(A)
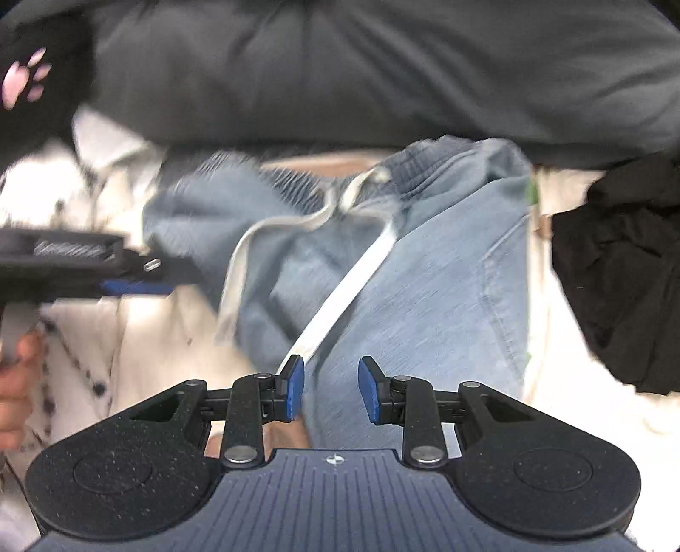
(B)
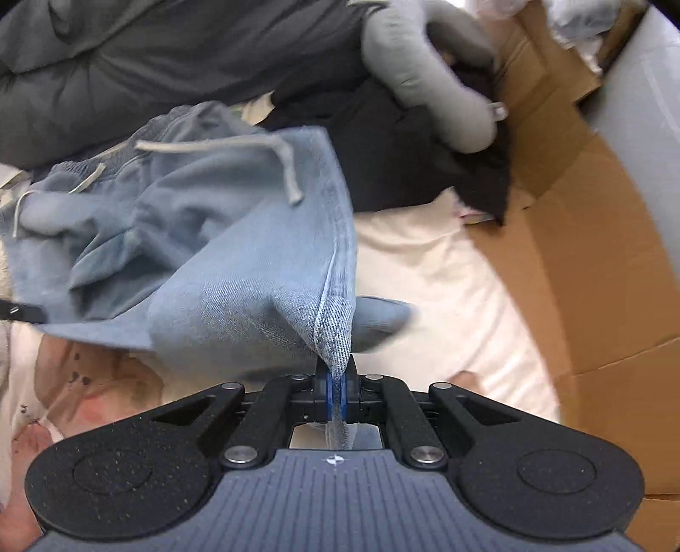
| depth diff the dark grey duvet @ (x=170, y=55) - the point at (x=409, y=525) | 26 centimeters. |
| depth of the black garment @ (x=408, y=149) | 35 centimeters. |
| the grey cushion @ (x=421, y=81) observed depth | 33 centimeters. |
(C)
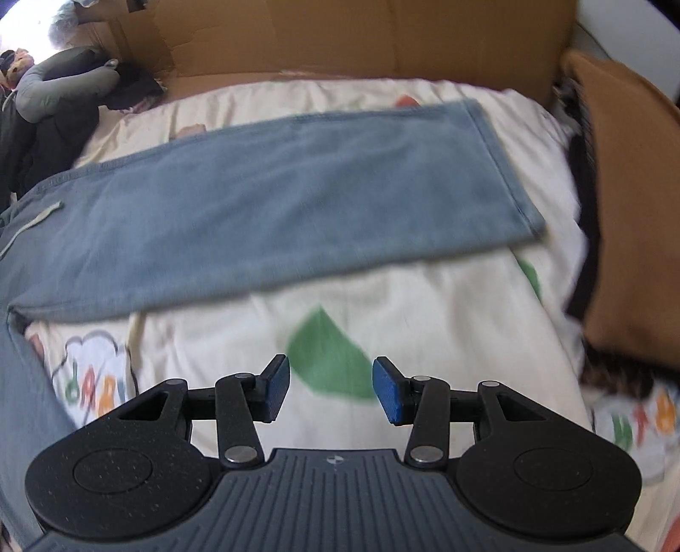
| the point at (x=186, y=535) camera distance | 3 centimeters. |
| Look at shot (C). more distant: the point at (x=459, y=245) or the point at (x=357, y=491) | The point at (x=459, y=245). |
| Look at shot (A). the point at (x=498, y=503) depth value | 4 centimeters. |
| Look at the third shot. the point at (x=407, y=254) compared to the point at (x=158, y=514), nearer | The point at (x=158, y=514). |
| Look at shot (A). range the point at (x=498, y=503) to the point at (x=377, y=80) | 31 centimeters. |
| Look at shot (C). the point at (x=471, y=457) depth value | 5 centimeters. |
